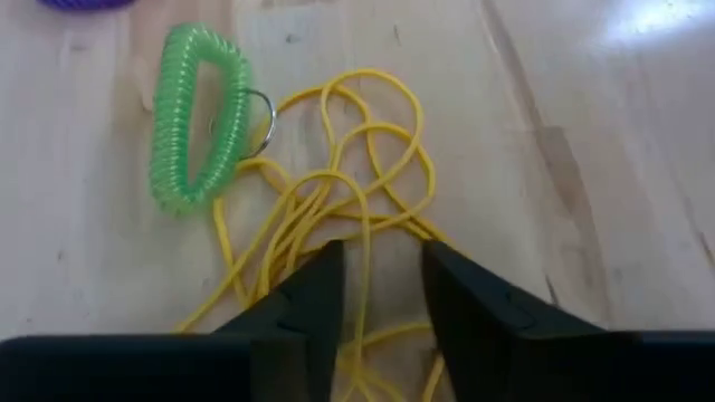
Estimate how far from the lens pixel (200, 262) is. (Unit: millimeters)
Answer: 107
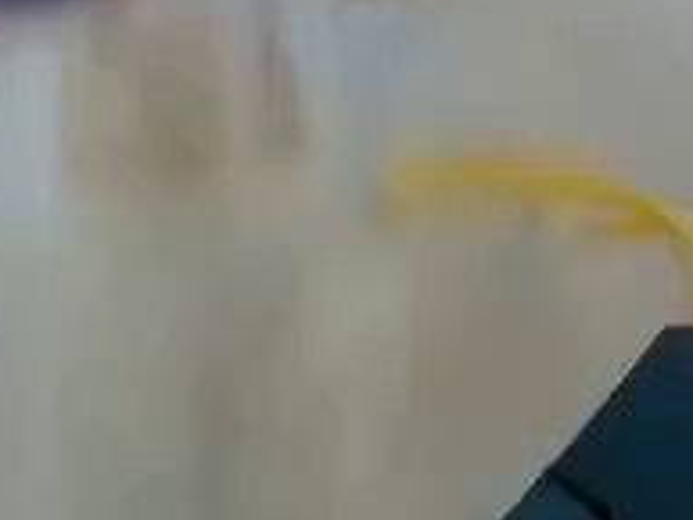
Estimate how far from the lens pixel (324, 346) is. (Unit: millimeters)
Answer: 194
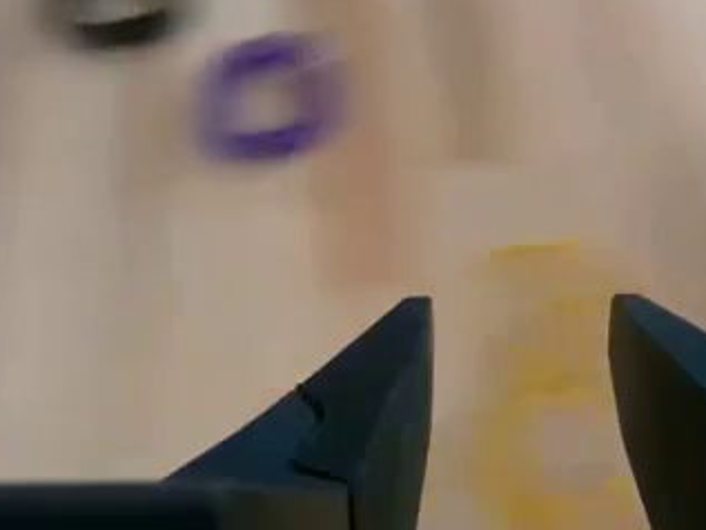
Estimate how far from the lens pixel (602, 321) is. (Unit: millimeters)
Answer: 242
